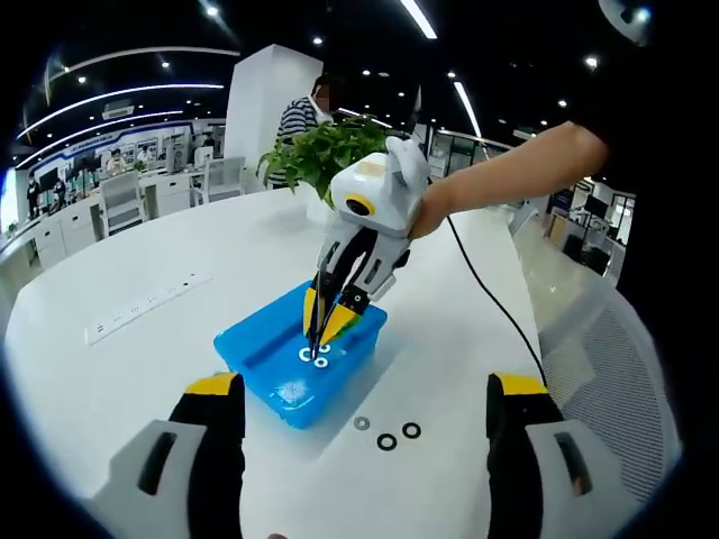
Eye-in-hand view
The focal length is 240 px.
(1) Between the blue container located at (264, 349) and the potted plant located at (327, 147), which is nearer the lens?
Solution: blue container
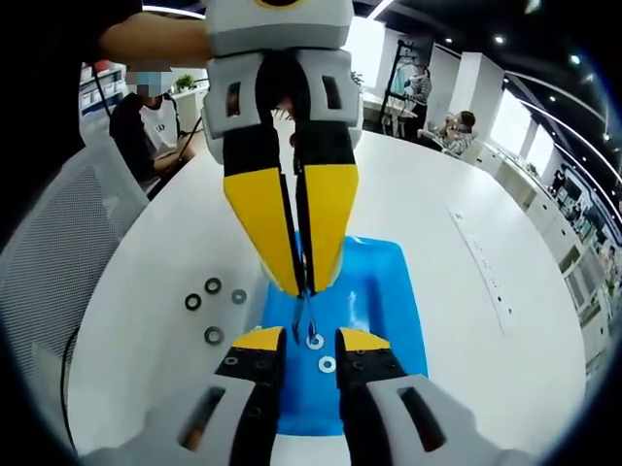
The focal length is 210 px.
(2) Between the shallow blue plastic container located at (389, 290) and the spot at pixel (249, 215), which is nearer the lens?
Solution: spot at pixel (249, 215)
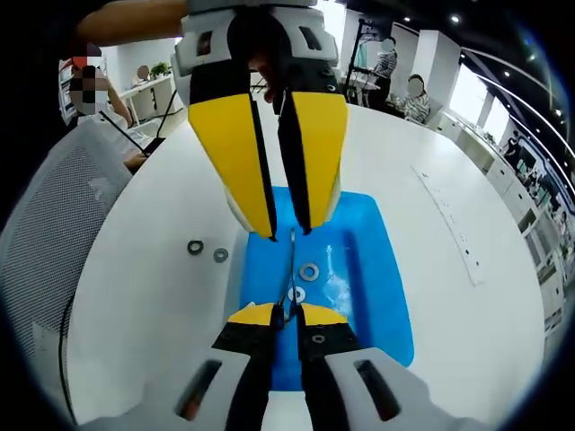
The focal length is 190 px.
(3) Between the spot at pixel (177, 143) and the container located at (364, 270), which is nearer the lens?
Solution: container located at (364, 270)
